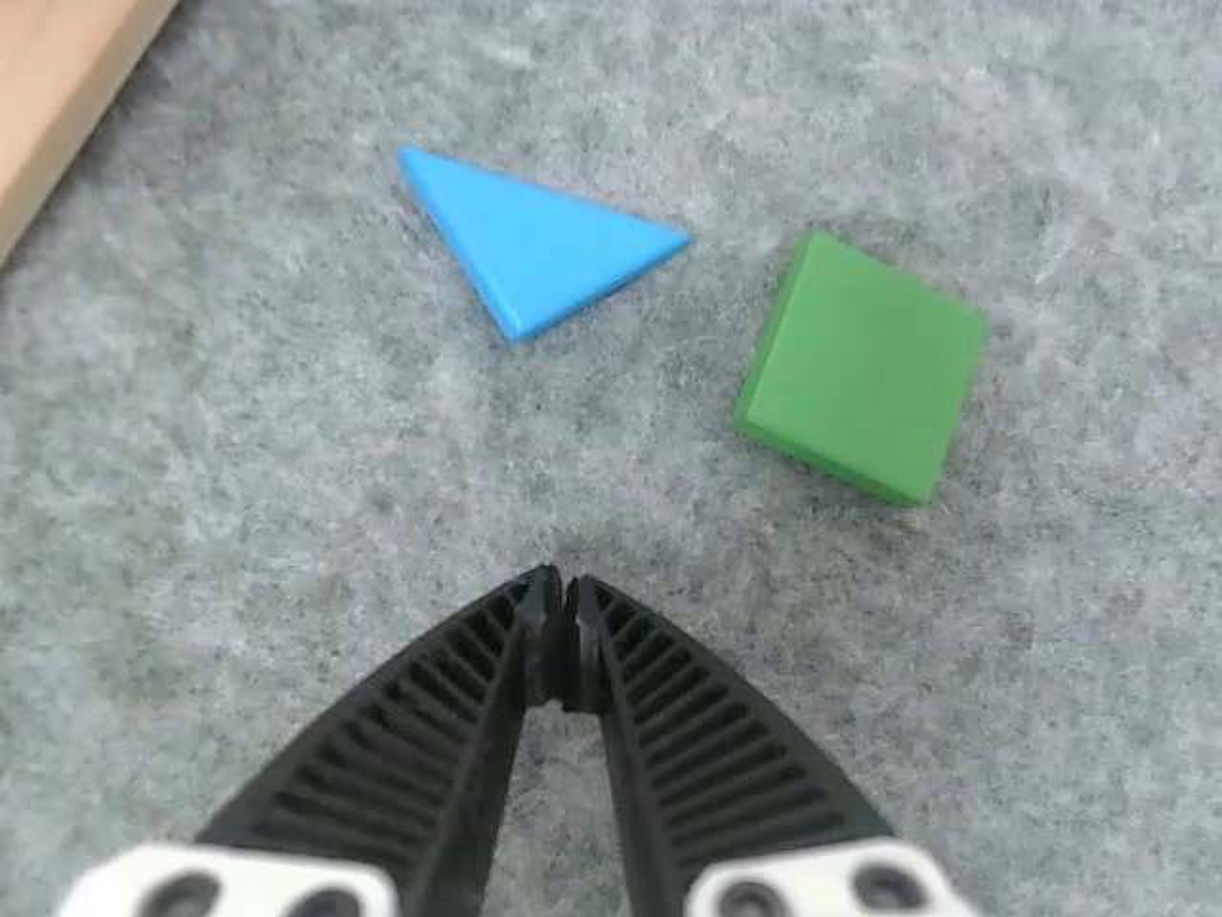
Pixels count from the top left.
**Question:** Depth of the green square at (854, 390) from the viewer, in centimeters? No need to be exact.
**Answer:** 14cm.

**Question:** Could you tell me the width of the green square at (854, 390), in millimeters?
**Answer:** 36mm.

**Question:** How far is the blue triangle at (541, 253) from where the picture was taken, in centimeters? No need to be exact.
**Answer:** 14cm.

